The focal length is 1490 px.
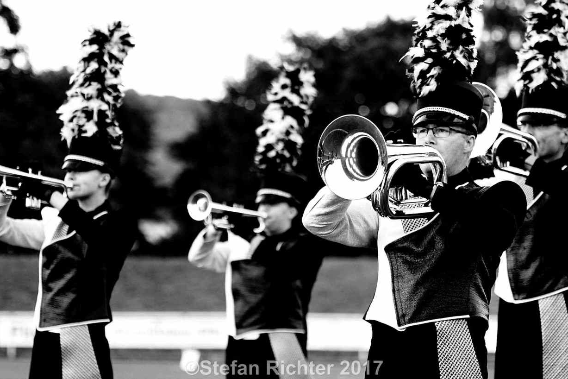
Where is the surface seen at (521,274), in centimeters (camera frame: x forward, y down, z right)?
(873, 50, 139)

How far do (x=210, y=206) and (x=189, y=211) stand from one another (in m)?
0.34

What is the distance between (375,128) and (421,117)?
2.73 feet

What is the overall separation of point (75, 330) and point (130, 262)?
102 feet

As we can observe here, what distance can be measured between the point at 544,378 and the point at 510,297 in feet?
1.99

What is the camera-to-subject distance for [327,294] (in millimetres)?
36218

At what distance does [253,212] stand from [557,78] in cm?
331

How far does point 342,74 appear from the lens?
212 ft

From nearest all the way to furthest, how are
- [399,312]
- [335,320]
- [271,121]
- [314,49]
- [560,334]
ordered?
[399,312], [560,334], [271,121], [335,320], [314,49]

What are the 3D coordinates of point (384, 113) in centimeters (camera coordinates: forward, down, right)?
(6041, -309, 410)

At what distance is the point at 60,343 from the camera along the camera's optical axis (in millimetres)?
8914

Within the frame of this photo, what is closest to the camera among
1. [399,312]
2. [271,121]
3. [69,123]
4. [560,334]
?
[399,312]

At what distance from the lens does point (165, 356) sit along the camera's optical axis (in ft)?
77.8

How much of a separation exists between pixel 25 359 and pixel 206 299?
12.6 meters

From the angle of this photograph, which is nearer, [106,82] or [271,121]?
[106,82]

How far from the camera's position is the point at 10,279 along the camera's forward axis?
34562mm

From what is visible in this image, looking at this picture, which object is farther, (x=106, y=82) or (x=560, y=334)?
(x=106, y=82)

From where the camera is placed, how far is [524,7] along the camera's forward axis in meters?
61.6

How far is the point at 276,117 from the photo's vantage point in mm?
13422

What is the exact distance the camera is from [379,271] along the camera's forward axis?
266 inches

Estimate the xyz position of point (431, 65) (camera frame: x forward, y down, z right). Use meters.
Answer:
(7.09, -0.59, 0.70)

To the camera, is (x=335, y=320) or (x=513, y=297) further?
(x=335, y=320)

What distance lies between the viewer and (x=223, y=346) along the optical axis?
77.0 ft
